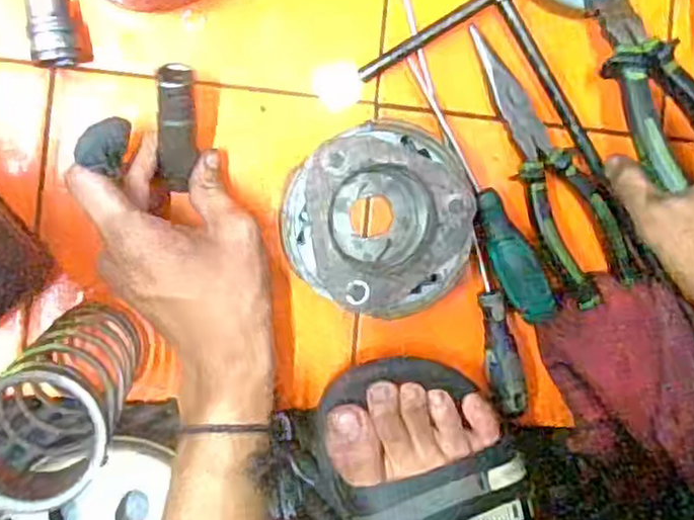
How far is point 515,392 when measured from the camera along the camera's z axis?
469 millimetres

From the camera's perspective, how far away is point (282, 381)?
1.522 feet

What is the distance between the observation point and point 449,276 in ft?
1.466

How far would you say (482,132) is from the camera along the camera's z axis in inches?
18.74

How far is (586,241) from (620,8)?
0.152m

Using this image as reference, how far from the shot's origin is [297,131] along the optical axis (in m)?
0.449

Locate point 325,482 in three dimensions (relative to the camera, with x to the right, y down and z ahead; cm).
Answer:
(-1.4, 13.4, 46.9)

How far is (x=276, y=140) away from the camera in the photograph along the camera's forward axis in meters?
0.449

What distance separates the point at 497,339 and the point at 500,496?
0.091 m

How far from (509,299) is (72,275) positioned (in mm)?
272

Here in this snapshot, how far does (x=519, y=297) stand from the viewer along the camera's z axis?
18.45 inches

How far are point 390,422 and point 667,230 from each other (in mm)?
188

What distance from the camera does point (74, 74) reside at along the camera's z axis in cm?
41.4

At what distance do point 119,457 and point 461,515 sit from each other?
196 mm

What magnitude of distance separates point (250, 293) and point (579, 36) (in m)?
0.279

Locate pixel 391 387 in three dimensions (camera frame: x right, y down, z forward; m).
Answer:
(0.025, 0.072, 0.440)

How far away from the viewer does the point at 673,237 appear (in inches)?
14.86

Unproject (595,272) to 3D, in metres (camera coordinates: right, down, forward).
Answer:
(0.162, 0.005, 0.487)
